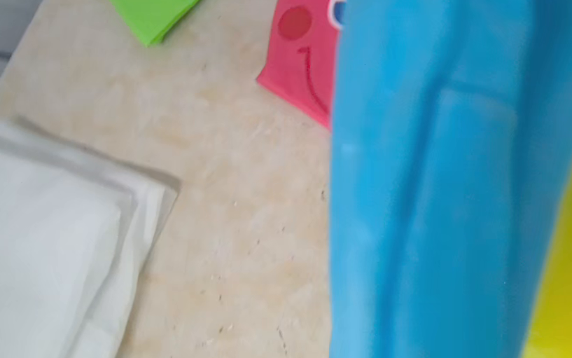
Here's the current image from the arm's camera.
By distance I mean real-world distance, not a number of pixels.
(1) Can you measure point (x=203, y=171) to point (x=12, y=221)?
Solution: approx. 193 mm
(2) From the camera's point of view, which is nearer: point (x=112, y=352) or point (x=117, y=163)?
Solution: point (x=112, y=352)
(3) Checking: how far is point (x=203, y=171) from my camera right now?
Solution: approx. 496 mm
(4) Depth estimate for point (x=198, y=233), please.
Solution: approx. 478 mm
